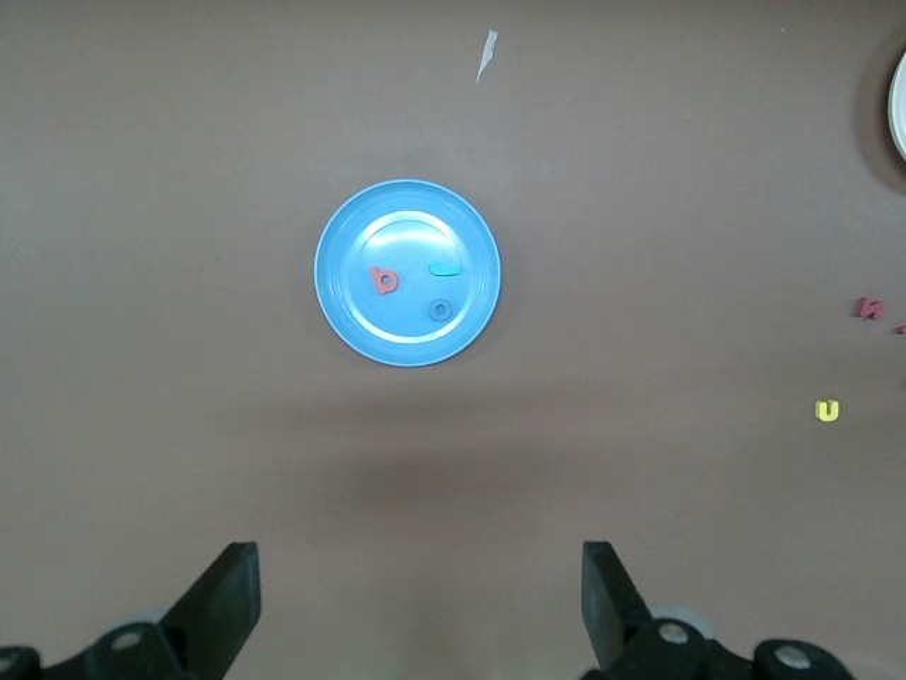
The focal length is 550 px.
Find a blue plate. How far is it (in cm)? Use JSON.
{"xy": [384, 320], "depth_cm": 60.3}
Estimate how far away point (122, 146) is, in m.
0.575
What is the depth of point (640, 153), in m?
0.597
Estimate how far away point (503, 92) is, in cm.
58.3
